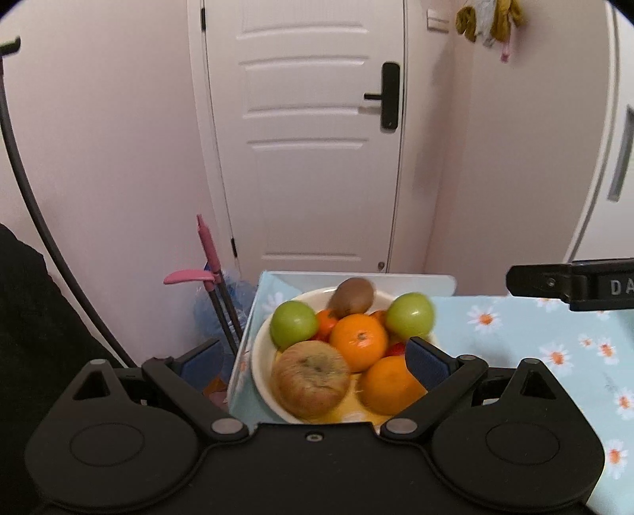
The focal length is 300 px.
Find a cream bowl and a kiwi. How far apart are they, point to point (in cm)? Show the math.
Cream bowl: at (260, 356), depth ≈ 29.9 cm
Kiwi: at (352, 298), depth ≈ 31.6 cm
Difference in the image plane ≈ 11.5 cm
Depth difference = 31.6 − 29.9 = 1.7 cm
Straight-line distance = √(difference in the image plane² + depth difference²) = √(11.5² + 1.7²) = 11.6 cm
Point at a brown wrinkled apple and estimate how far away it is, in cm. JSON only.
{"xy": [311, 376], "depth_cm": 24.0}
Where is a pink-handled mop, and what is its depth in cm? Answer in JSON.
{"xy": [211, 249], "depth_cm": 49.4}
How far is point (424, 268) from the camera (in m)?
1.42
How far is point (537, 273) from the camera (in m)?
0.14
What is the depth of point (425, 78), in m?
0.89
